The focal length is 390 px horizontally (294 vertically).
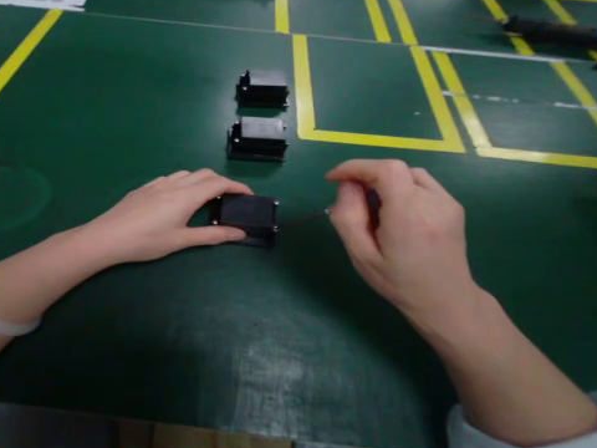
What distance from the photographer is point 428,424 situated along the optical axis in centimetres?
33.4

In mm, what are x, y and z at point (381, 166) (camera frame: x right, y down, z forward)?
(42, -41, 221)

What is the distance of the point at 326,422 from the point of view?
31.0 cm

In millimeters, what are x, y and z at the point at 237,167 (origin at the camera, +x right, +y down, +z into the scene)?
(-62, -77, 404)

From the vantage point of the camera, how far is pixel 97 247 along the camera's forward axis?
0.847 feet

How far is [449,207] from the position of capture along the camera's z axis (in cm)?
24.2

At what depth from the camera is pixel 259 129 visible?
0.390 m

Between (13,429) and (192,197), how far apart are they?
0.277 meters

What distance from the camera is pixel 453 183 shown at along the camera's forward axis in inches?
18.22

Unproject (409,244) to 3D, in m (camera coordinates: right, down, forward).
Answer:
(0.054, 0.012, 0.233)

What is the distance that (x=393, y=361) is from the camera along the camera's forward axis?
1.139ft

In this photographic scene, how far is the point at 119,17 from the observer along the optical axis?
0.481 m

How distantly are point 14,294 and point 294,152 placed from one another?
31.5 centimetres

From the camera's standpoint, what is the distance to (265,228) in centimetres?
34.7
